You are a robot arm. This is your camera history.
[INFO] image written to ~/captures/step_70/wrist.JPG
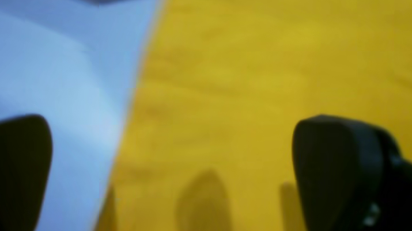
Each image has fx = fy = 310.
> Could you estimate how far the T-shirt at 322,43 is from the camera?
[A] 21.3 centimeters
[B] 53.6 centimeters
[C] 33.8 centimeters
[A]
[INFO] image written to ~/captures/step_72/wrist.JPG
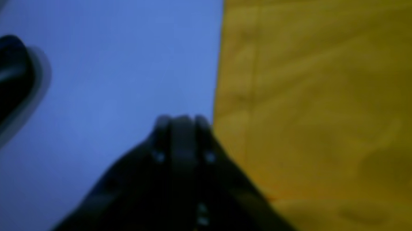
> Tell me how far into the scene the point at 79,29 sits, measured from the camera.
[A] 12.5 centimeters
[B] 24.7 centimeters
[B]
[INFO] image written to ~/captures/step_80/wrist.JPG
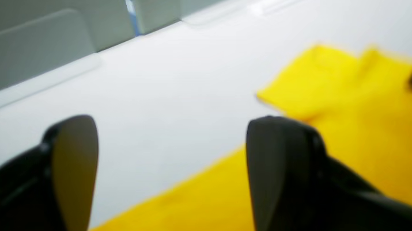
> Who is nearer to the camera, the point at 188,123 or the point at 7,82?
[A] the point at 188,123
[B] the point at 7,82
[A]
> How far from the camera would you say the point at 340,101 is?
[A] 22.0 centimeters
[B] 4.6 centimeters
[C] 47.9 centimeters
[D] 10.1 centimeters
[C]
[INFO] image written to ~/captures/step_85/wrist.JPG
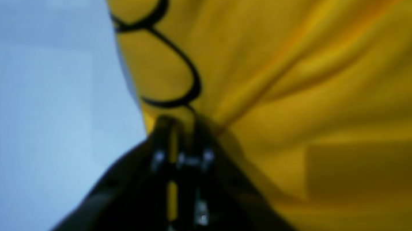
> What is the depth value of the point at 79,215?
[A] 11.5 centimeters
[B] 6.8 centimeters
[B]
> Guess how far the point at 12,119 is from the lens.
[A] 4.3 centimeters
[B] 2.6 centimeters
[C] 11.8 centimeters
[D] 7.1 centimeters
[C]
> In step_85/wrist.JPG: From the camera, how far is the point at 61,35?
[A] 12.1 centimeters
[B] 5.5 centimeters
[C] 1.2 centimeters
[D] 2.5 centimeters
[A]
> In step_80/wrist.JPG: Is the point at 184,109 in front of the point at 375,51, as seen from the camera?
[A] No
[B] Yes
[B]
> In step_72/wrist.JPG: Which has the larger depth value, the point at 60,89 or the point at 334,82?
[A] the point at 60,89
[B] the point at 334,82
[A]
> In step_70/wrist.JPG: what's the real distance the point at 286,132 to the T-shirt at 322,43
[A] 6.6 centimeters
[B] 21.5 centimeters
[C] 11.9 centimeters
[A]
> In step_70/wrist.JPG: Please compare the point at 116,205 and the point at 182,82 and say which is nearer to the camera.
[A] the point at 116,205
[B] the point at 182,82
[A]
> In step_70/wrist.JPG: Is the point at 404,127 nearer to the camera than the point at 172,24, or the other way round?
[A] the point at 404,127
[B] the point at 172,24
[A]
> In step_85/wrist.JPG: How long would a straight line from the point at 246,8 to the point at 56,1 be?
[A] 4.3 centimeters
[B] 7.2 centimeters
[B]
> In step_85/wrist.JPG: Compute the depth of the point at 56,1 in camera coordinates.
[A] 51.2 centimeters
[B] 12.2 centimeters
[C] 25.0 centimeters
[B]
